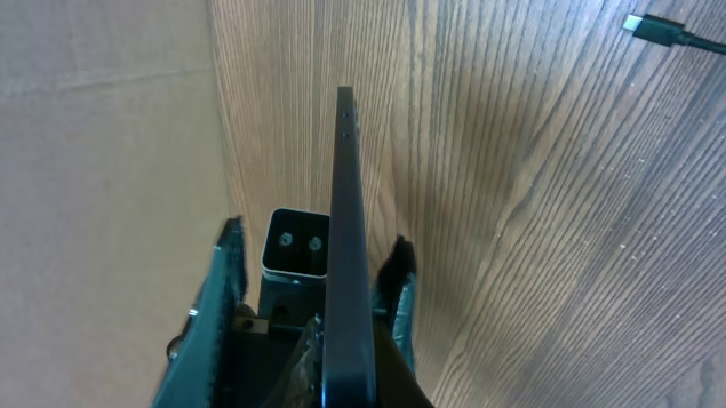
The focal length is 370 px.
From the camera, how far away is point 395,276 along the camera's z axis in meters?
0.157

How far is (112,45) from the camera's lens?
35.6cm

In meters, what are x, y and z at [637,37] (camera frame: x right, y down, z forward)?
(0.158, -0.096, 0.213)

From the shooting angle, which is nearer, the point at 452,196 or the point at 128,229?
the point at 452,196

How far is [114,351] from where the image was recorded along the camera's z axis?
1.661 feet

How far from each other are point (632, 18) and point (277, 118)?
33.0 centimetres

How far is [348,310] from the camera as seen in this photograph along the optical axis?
0.072 metres

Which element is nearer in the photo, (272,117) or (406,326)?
(406,326)

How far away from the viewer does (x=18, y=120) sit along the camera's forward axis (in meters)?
0.322

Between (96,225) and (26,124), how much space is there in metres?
0.130

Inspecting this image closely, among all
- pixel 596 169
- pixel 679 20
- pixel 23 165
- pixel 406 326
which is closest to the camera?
pixel 406 326

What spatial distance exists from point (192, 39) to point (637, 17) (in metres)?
0.415

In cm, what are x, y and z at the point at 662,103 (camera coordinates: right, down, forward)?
(17.8, -6.0, 22.0)

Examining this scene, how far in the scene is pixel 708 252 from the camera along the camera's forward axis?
0.780 feet

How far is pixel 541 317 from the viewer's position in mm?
329

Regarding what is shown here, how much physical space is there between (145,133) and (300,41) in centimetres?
21.1

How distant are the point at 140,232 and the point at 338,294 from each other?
1.563 feet

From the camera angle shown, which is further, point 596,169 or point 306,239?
point 596,169

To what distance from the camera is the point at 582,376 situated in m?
0.330

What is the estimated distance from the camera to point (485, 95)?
10.94 inches

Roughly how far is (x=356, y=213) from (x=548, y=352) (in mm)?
329

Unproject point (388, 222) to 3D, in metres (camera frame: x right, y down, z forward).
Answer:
(0.026, 0.019, 0.391)

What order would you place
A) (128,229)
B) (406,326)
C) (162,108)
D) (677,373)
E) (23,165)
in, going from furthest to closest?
(128,229) → (162,108) → (23,165) → (677,373) → (406,326)
